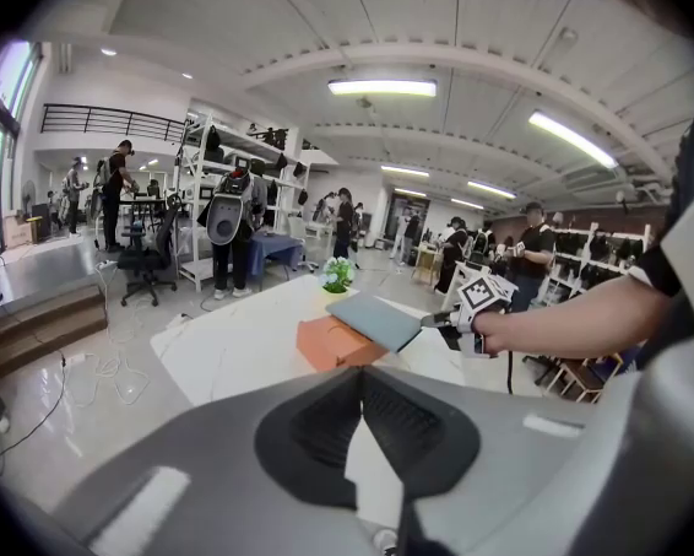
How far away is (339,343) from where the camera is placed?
14.58 inches

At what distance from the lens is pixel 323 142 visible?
3.877 metres

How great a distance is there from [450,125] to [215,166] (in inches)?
134.42

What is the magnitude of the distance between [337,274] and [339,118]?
3849mm

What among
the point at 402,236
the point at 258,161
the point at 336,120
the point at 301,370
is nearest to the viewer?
the point at 301,370

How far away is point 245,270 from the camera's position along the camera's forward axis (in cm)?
195.4

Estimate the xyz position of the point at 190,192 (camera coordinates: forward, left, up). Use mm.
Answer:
(1638, 1778, 969)

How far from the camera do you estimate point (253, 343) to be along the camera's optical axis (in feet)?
1.342

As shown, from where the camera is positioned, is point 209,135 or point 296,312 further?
point 209,135

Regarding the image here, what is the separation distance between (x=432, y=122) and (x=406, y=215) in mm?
3042

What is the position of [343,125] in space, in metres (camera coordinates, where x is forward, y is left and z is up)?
(3.139, 0.088, 3.096)

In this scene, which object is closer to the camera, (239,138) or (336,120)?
(239,138)

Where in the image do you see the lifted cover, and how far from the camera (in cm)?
(377,319), 44.8 cm

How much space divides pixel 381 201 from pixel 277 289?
5.227 meters

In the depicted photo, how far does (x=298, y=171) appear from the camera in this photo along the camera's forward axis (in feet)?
9.019

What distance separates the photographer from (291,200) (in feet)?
11.310

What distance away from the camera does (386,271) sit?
4.155 meters

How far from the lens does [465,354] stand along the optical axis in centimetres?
31.9
